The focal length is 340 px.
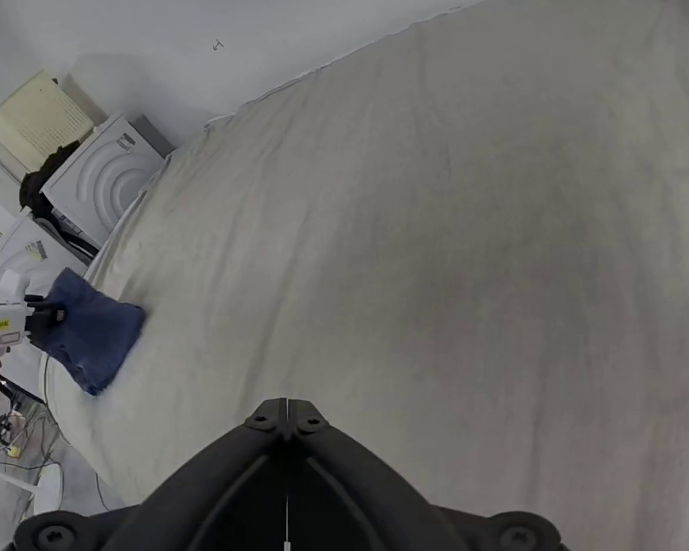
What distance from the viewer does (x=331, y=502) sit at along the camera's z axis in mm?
71

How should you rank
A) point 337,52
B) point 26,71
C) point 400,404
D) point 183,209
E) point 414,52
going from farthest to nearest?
point 26,71, point 337,52, point 183,209, point 414,52, point 400,404

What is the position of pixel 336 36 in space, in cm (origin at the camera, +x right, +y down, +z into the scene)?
(0.4, -77.3, 91.3)

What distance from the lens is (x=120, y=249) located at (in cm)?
78.6

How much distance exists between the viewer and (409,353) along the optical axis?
0.241 metres

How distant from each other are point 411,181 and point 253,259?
0.214 meters

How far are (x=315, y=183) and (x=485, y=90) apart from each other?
10.48 inches

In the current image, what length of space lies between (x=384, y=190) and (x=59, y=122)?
5.579 feet

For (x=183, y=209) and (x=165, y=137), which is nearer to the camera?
(x=183, y=209)

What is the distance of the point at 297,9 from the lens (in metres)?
0.851

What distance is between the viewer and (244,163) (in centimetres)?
64.7

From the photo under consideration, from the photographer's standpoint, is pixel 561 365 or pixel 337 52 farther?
pixel 337 52

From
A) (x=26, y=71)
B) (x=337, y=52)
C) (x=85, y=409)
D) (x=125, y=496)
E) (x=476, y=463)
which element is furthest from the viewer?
(x=26, y=71)

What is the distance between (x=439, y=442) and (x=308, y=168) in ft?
1.345

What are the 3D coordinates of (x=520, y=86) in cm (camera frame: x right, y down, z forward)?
(23.1, -22.9, 34.6)

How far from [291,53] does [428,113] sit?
853 mm

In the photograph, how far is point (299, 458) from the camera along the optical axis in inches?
3.44

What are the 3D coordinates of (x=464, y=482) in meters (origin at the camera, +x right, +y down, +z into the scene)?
(0.076, 0.122, 0.170)

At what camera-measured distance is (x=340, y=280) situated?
317 mm

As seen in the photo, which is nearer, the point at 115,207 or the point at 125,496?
the point at 125,496

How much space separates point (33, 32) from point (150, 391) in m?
2.004

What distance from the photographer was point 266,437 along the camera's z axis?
0.086m

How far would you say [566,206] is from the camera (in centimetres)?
23.5
